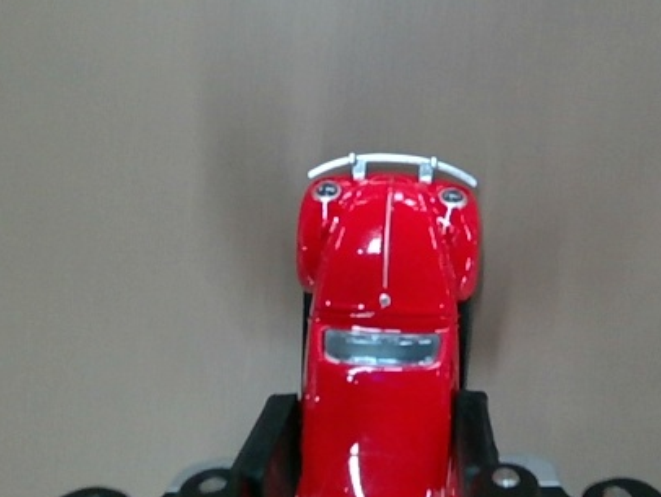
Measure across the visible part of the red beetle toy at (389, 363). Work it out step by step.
Real size: about 3.6 cm
Endpoints: (305, 362), (464, 365)
Size in pixels = sqrt((464 - 305)^2 + (365 - 362)^2) = 159 px
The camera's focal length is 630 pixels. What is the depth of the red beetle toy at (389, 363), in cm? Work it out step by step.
Depth = focal length * real size / size in pixels = 630 * 3.6 / 159 = 14.3 cm
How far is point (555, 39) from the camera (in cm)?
16.0
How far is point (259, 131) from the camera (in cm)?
16.1
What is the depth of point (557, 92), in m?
0.161
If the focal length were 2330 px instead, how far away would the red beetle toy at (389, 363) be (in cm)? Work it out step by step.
Depth = focal length * real size / size in pixels = 2330 * 3.6 / 159 = 52.8 cm
